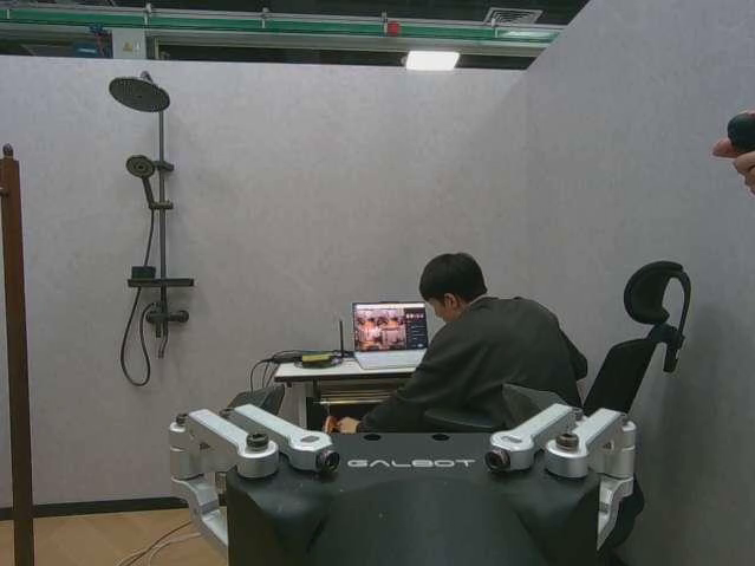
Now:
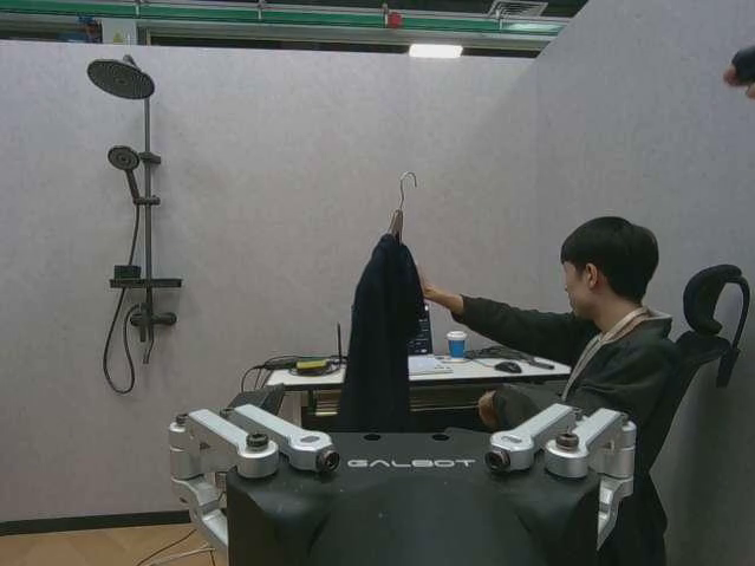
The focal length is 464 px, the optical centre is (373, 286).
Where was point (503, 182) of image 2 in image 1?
[496, 187]
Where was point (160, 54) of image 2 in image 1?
[173, 69]
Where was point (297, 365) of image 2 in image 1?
[302, 359]
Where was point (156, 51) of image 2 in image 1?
[170, 65]
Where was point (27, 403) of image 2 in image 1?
[50, 395]
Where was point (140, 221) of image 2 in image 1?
[154, 225]
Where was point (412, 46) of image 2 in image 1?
[411, 53]
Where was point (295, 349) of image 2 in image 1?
[301, 344]
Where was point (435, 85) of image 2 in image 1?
[431, 96]
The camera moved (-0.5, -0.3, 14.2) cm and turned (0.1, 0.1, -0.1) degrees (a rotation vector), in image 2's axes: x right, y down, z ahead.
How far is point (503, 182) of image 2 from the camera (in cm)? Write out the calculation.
Match in image 1: (496, 187)
Lens distortion: small
Without the rotation = (496, 187) rotated by (-0.1, -0.1, 0.1) degrees = (495, 188)
Disparity in x = 495 - 503 = -8 px, too small to triangulate
Depth by eye ≈ 223.7 cm
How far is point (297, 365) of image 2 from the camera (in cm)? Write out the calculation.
Match in image 1: (302, 359)
Lens distortion: small
Without the rotation = (302, 359) rotated by (-0.1, -0.1, 0.1) degrees = (301, 360)
Disparity in y = 360 - 365 = -5 px, too small to triangulate
Depth by eye ≈ 180.8 cm
